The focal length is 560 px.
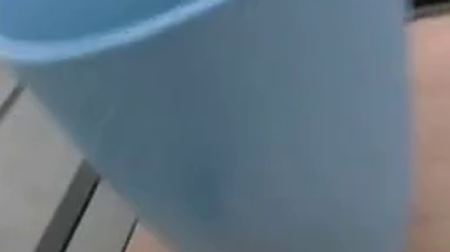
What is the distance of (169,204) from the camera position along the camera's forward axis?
111mm

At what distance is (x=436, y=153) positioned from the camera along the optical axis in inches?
7.03

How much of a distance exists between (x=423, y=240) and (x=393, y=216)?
0.024 meters

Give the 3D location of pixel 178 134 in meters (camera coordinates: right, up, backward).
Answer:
(-0.008, -0.002, -0.094)

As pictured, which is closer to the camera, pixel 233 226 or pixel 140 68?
pixel 140 68

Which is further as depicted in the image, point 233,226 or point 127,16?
point 127,16

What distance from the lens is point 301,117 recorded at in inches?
3.89

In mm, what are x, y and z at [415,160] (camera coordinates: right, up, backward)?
(57, -11, -179)

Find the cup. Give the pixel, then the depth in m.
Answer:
(223,91), 0.089 m

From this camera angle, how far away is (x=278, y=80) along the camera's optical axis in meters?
0.092

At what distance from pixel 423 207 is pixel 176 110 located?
0.102 m

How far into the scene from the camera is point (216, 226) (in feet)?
0.378

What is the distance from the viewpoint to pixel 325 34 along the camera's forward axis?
0.093 metres

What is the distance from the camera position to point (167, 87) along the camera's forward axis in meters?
0.087

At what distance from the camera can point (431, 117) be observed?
0.190 metres

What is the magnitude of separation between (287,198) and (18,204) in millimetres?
1904

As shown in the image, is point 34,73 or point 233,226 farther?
point 233,226
